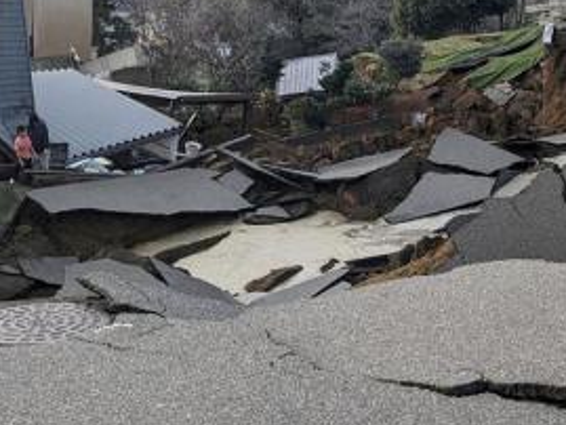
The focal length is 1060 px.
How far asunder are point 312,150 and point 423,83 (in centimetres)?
513

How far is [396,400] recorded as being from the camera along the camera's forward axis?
5276 millimetres

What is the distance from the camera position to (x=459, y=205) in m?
15.0

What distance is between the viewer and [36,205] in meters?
14.2

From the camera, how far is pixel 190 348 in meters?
6.24

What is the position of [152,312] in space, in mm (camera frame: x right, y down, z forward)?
(-926, 707, 7546)

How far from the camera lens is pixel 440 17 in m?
32.5

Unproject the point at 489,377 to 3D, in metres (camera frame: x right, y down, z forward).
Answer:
(1.04, 0.83, 5.48)

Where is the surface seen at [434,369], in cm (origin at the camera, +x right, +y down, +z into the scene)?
(79, 81, 563)

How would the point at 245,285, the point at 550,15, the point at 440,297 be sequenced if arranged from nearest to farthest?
the point at 440,297
the point at 245,285
the point at 550,15

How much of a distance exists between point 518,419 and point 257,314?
2.40m

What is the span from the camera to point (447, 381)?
216 inches

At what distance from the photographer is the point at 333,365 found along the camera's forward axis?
19.0ft

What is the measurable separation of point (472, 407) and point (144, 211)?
411 inches

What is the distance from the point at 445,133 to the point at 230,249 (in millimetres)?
4851

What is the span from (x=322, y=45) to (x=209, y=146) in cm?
1638

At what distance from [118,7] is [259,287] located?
47.6 m

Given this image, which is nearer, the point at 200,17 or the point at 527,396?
the point at 527,396

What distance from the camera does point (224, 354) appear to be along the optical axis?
6.06m

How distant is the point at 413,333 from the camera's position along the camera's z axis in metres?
6.21

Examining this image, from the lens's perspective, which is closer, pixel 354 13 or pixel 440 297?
pixel 440 297

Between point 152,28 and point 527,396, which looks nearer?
point 527,396

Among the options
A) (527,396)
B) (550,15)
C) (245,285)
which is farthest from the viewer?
(550,15)
